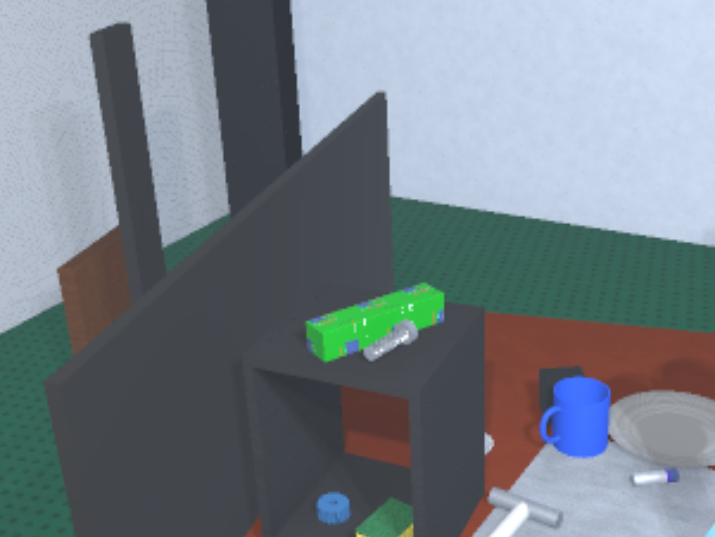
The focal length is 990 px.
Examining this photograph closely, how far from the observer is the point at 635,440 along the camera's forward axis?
5.434 feet

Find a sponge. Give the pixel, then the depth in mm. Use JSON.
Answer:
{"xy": [386, 531], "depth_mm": 1402}

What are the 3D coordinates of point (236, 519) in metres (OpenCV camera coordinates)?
(-0.179, 0.368, 1.450)

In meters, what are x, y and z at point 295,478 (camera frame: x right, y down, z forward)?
(-0.095, 0.318, 1.497)

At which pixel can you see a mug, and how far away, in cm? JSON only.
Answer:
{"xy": [578, 421], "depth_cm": 160.5}

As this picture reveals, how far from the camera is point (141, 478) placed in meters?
1.169

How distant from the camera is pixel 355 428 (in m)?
1.741

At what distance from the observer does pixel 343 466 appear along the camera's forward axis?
1.613m

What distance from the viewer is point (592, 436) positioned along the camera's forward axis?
1.615 meters

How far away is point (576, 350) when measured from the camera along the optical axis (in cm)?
195.8

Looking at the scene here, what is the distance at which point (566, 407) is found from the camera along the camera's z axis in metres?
1.606

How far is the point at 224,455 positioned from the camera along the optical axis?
1.392 meters
